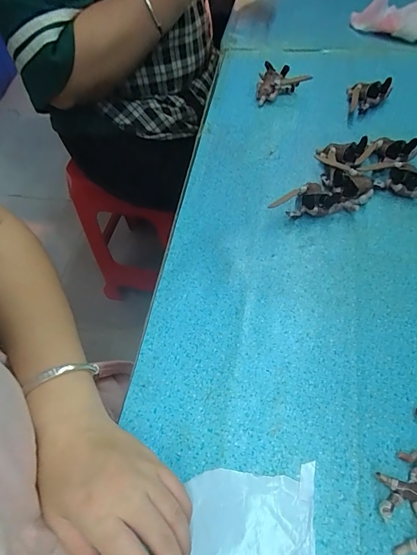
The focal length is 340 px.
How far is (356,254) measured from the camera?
1.199 feet

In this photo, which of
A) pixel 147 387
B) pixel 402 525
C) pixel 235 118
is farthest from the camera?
pixel 235 118

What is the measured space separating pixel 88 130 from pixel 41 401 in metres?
0.603

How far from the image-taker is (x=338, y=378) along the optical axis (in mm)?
291

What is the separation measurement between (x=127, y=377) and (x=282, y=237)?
0.276 m

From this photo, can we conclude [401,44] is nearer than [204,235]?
No

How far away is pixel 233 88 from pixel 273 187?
0.221 metres

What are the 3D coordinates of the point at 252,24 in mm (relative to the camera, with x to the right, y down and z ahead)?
(84, -436, 670)

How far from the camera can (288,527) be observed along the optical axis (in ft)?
0.745

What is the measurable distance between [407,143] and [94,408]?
45.4cm

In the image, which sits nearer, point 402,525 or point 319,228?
point 402,525

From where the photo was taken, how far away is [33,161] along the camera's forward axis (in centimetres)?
195.8

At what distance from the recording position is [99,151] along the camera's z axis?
0.738 meters

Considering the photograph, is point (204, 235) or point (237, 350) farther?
point (204, 235)

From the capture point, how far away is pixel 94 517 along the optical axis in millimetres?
198

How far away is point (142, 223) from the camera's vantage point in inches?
50.29

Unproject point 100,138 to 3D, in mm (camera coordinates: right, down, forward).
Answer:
(-202, -255, 716)

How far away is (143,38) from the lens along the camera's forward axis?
542 mm

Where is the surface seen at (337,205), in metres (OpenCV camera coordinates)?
(0.150, -0.079, 0.394)

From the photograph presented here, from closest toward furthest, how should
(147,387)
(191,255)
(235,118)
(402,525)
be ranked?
(402,525) < (147,387) < (191,255) < (235,118)

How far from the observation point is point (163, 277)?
14.97 inches

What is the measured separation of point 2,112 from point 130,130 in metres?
1.519

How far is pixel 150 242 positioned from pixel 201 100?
65.7cm
